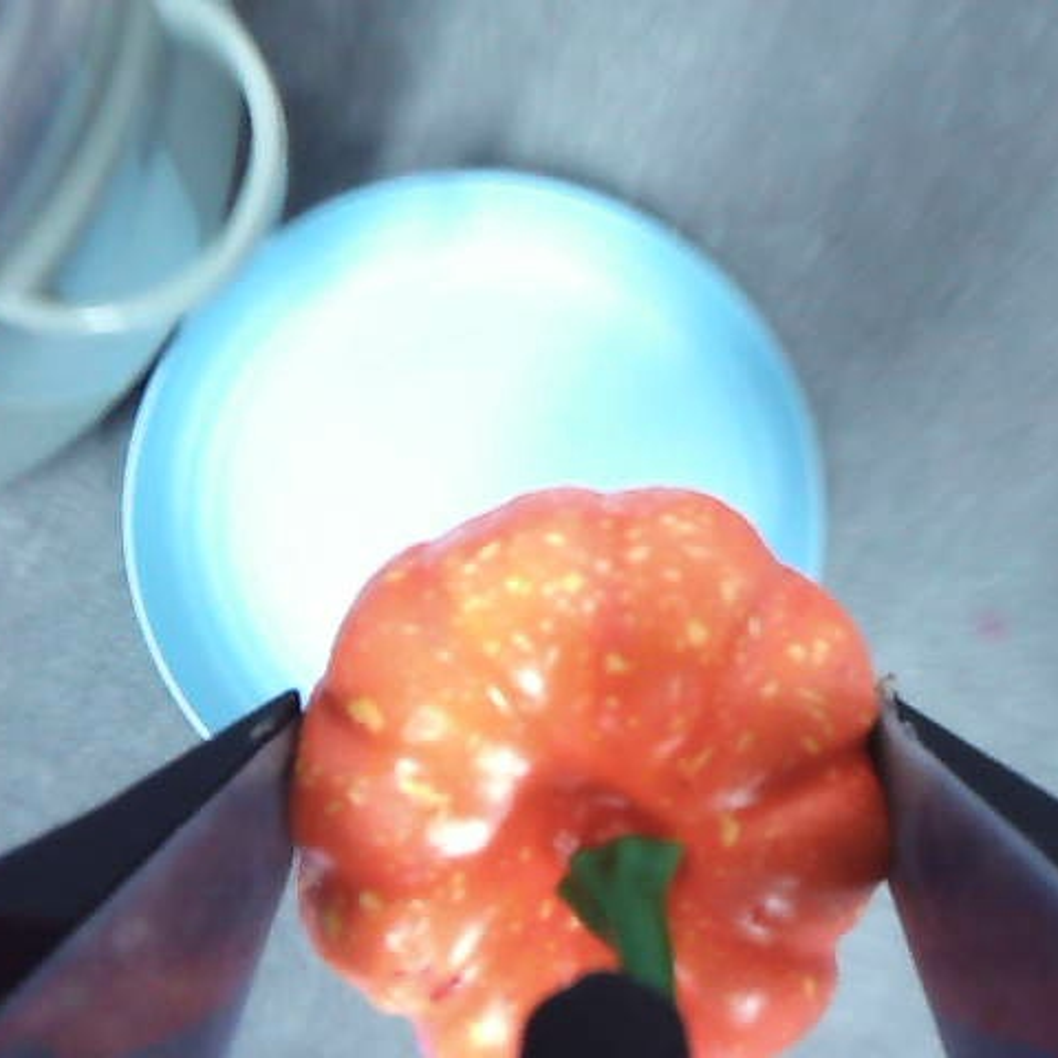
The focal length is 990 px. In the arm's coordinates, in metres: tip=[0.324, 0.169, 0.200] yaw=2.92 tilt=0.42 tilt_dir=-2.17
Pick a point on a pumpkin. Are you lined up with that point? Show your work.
Pumpkin: at (591, 761)
Spot straight below the gripper: (587, 717)
Error right in the image ≈ -0.004 m
Error up in the image ≈ 0.001 m
Image right, in the arm's axes = (cos(yaw), sin(yaw)) = (cos(2.92), sin(2.92)) = (-0.976, 0.220)
Image up, in the arm's axes = (-sin(yaw), cos(yaw)) = (-0.220, -0.976)
Move = error right · image right + error up · image up = -0.004 · (-0.976, 0.220) + 0.001 · (-0.220, -0.976) = (0.004, -0.002) m
Target = tip + move = (0.324, 0.169) + (0.004, -0.002) = (0.328, 0.167) m
Length of the move = √(0.004² + (-0.002)²) = 0.004 m
Lined up (within 0.02 m)? 0.004 < 0.02, so yes
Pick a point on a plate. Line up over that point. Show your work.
Plate: at (481, 419)
Spot straight below the gripper: (587, 717)
Error right in the image ≈ -0.004 m
Error up in the image ≈ 0.063 m
Image right, in the arm's axes = (cos(yaw), sin(yaw)) = (cos(2.92), sin(2.92)) = (-0.976, 0.220)
Image up, in the arm's axes = (-sin(yaw), cos(yaw)) = (-0.220, -0.976)
Move = error right · image right + error up · image up = -0.004 · (-0.976, 0.220) + 0.063 · (-0.220, -0.976) = (-0.010, -0.062) m
Target = tip + move = (0.324, 0.169) + (-0.010, -0.062) = (0.314, 0.107) m
Length of the move = √((-0.010)² + (-0.062)²) = 0.063 m
Lined up already (within 0.02 m)? 0.063 ≥ 0.02, so no
